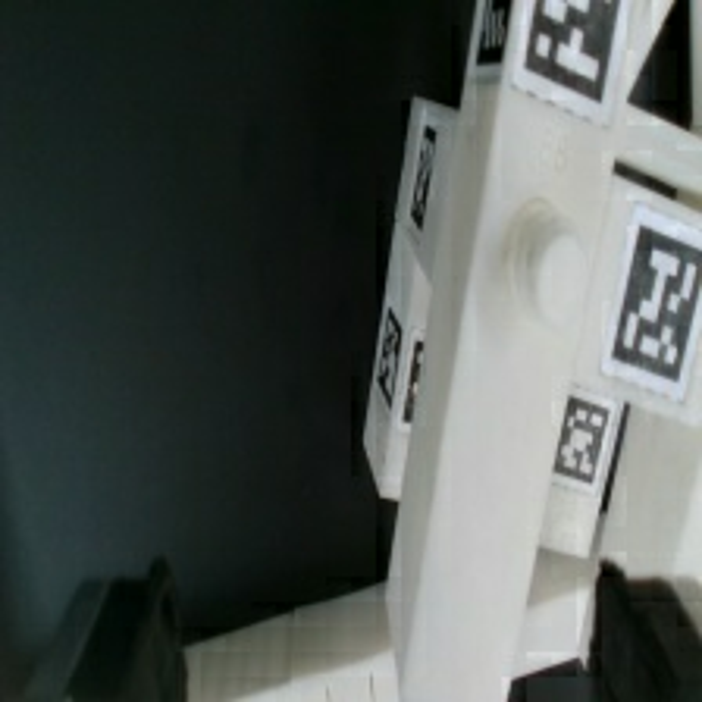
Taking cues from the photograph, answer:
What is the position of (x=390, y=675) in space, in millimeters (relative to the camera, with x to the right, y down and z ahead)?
(16, 85, 227)

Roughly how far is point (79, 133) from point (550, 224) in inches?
7.35

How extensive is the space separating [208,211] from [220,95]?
0.092 feet

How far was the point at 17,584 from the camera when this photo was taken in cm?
23.8

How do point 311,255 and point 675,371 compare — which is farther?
point 311,255

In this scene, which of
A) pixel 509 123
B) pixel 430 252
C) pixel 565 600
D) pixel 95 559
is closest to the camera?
pixel 509 123

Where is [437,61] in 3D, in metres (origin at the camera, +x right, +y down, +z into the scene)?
(0.034, -0.068, 0.211)

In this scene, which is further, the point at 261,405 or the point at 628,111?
the point at 261,405

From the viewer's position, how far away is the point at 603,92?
11.6 cm

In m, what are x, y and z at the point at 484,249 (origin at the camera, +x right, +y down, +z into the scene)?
(0.031, -0.013, 0.119)

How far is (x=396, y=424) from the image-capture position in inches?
7.88

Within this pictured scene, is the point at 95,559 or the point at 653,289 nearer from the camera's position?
the point at 653,289

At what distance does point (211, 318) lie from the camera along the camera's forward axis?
0.731 feet

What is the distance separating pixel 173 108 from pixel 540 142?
15.1cm

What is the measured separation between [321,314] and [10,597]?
0.169m

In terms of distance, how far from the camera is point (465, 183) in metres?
0.128

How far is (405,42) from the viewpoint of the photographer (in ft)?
0.684

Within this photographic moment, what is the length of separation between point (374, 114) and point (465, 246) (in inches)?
3.94

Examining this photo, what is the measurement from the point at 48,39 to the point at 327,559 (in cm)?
17.6

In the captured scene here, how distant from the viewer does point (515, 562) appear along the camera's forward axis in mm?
133

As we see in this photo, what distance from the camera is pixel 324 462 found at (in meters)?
0.239

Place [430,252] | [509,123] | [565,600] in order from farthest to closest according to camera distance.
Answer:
[565,600], [430,252], [509,123]

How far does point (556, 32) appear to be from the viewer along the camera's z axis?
0.113 meters
